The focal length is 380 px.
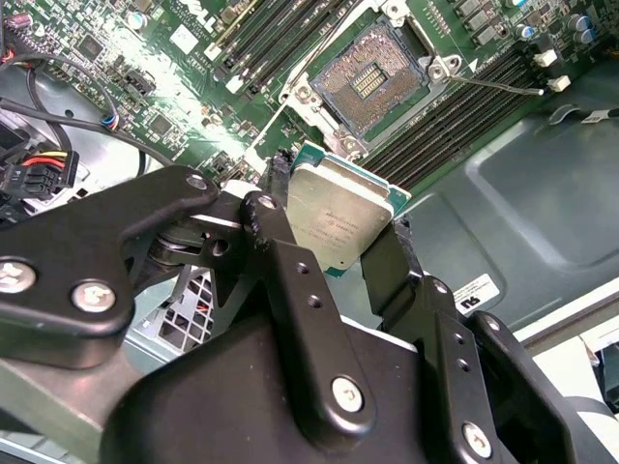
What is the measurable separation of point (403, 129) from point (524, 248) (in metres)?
0.11

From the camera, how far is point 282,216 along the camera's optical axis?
0.11 meters

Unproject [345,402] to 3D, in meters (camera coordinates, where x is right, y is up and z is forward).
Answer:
(0.006, -0.028, 0.062)

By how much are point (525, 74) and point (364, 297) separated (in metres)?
0.18

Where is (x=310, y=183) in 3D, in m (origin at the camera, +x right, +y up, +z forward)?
(0.001, 0.017, 0.139)

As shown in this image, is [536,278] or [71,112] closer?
[536,278]

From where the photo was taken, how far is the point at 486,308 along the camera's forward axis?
0.19 m

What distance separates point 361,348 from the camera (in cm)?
8.5

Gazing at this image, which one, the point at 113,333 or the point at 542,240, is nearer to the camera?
the point at 113,333

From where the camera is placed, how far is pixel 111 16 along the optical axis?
0.22 metres

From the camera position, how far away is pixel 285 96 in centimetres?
24.8

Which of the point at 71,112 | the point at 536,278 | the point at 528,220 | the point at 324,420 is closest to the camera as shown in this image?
the point at 324,420

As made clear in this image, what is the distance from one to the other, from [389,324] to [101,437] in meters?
0.09

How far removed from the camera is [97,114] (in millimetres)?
257

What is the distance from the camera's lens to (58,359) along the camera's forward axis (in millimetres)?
59

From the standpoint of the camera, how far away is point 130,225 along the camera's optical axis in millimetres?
81

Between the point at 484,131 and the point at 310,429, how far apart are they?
25.7cm

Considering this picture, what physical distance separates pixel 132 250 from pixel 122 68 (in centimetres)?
20.3

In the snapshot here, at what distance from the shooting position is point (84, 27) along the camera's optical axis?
22.5cm

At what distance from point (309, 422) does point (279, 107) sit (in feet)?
0.73

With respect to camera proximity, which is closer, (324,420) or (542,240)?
(324,420)

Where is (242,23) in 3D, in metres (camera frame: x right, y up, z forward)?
(-0.039, 0.122, 0.225)

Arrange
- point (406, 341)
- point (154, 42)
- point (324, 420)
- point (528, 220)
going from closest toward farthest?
point (324, 420) < point (406, 341) < point (528, 220) < point (154, 42)
